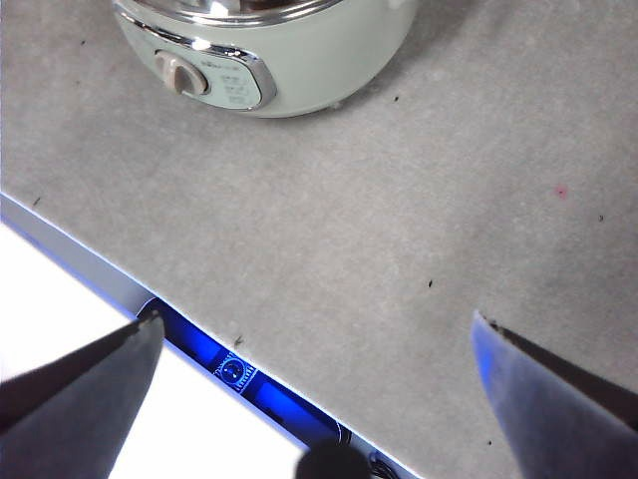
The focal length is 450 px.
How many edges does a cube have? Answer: 12 edges
The pot at 290,70 — how far ahead of the fingertips along the approach axis? A rough figure will do. Answer: around 0.23 metres
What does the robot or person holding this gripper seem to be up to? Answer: Unclear; perhaps approaching a countertop appliance
Check whether the end effector's approach axis comes within 0.048 metres of the pot at 290,70. Answer: no
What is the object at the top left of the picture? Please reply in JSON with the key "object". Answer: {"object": "pale green electric cooker"}
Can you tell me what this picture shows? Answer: A wrist or gripper camera looks down on a speckled grey surface with a pale green electric cooker at the top and dark, blurry gripper fingers at the bottom.
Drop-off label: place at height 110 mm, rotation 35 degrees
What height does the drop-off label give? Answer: 110 mm
